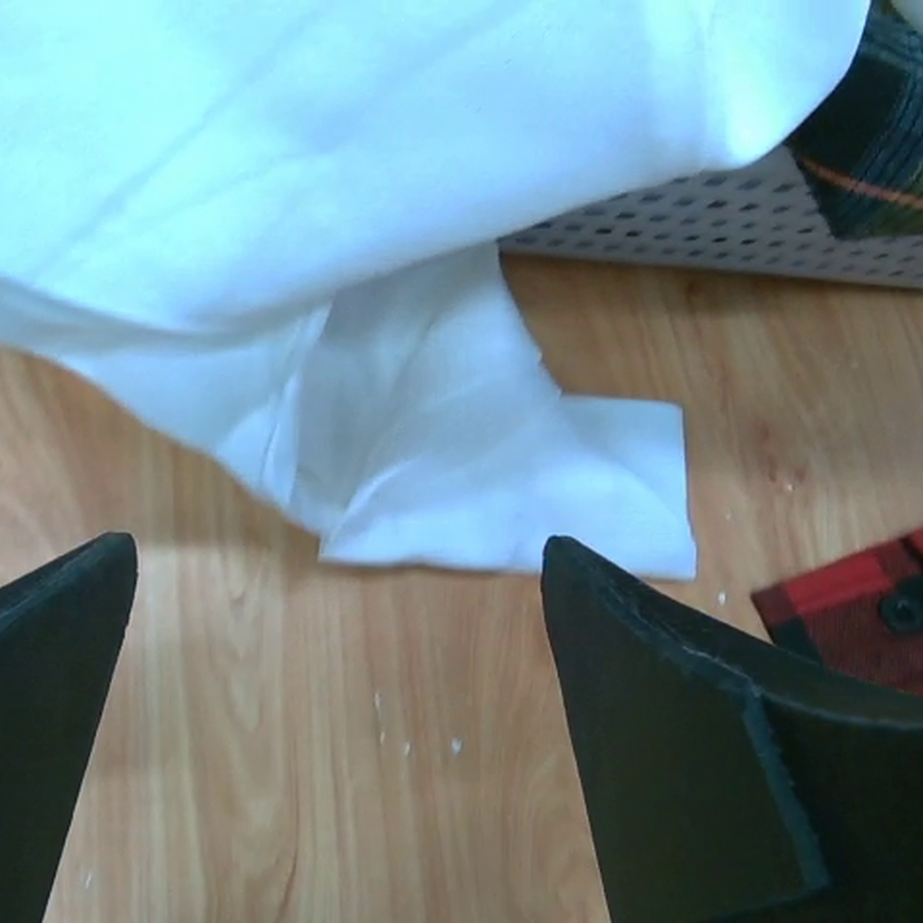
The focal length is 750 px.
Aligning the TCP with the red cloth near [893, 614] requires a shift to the right.
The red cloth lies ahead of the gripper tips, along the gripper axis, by 36 mm.
